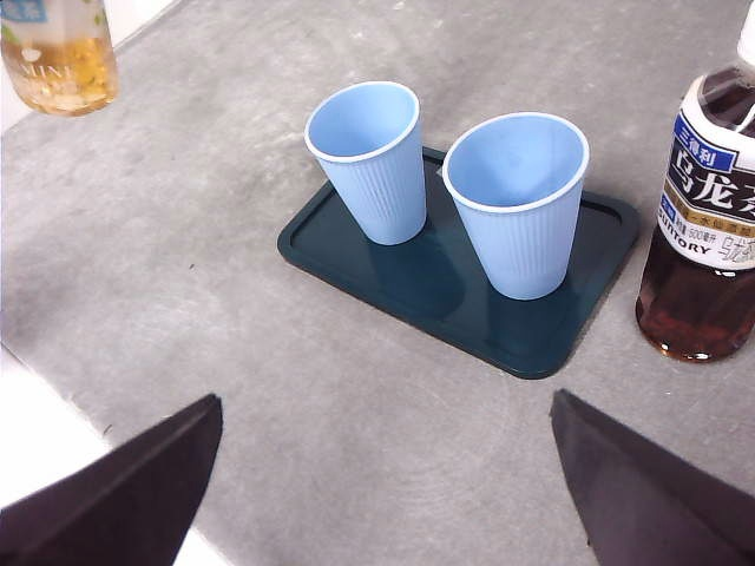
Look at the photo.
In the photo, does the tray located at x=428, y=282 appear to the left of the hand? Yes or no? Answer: no
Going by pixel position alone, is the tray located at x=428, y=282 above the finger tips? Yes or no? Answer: yes
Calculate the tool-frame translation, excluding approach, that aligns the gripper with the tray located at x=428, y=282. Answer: right 0.032 m / down 0.076 m
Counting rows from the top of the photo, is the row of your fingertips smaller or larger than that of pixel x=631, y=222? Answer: larger
